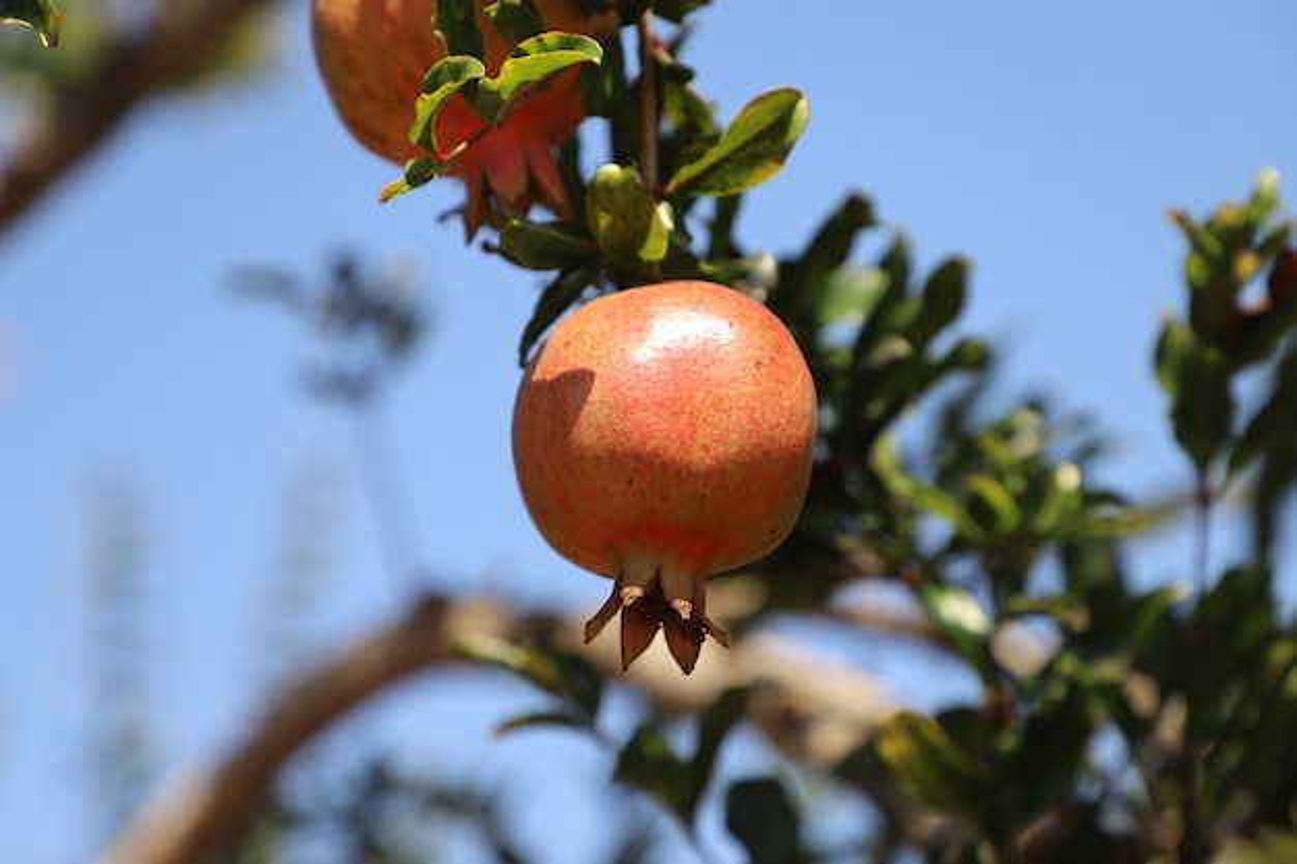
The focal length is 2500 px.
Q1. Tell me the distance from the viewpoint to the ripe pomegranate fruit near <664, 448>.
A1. ~57.9 cm.

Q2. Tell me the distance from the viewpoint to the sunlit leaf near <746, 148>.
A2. ~66.3 cm.

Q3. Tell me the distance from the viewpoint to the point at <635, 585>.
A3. ~60.1 cm.

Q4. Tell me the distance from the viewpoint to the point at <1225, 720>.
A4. ~90.5 cm.

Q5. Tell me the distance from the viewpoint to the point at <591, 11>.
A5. ~67.8 cm.

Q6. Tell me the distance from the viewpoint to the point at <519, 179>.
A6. ~67.6 cm.

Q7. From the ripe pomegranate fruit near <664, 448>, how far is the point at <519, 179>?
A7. ~12.7 cm.

